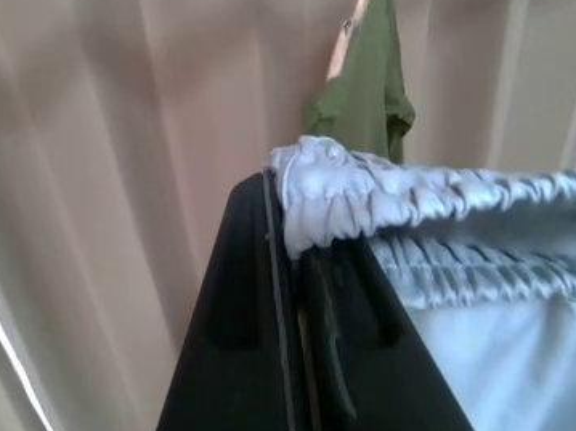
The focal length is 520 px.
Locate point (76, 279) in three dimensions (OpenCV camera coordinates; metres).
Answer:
(-0.239, 0.072, 0.573)

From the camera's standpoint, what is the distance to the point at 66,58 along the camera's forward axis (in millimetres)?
458

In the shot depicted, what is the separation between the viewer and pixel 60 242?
54.1 centimetres

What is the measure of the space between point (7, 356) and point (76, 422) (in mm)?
160

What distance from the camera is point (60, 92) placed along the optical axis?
18.44 inches

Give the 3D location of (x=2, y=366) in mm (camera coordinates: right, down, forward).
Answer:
(-335, 177, 586)

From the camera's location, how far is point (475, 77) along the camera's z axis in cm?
71.2

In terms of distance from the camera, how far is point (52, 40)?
0.445m

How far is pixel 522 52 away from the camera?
2.380 ft

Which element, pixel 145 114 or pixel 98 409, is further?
pixel 98 409

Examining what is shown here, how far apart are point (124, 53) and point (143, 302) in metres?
0.302

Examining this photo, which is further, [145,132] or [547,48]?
[547,48]

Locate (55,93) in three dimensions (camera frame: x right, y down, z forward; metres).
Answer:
(-0.216, -0.113, 0.467)

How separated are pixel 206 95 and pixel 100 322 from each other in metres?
0.303

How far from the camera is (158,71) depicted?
0.503 metres

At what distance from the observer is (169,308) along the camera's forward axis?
2.175ft

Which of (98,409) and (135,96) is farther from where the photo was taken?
(98,409)

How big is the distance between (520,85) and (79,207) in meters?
0.609

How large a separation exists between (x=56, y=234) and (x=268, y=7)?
32.2 centimetres

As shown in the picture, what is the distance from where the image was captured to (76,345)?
24.44 inches

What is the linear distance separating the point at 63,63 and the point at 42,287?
251mm
